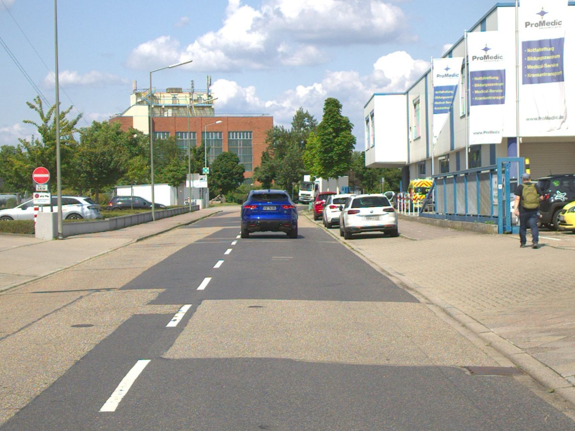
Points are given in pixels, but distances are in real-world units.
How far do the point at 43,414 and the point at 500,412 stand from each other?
343 cm

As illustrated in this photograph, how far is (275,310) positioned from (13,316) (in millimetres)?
3704

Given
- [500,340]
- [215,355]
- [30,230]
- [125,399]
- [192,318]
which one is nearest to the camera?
[125,399]

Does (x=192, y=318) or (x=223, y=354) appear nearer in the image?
(x=223, y=354)

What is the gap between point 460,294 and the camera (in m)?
20.6

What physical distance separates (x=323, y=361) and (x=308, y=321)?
12.5 ft

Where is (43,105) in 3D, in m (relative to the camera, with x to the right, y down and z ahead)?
(-9.93, -4.44, 52.74)

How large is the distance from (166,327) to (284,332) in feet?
5.27

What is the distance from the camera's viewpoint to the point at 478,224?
1663 inches

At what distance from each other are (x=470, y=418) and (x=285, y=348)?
4277mm

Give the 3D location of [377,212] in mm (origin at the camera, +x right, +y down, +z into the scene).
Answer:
(3015, -94, 43410)

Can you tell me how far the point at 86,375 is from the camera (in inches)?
448

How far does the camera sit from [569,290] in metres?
18.8

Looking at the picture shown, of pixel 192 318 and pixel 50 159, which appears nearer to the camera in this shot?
pixel 192 318

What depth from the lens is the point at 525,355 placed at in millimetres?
13054

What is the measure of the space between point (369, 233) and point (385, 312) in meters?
25.9

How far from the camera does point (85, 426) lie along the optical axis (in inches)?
353

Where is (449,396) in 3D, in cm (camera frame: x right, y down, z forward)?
(133, 148, 1070)

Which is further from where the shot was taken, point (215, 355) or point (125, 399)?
point (215, 355)

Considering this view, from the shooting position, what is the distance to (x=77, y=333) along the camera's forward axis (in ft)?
50.5

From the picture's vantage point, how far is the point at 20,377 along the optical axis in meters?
11.6

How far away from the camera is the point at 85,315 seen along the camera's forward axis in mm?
17761

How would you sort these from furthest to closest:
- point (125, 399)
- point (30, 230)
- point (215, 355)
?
1. point (30, 230)
2. point (215, 355)
3. point (125, 399)
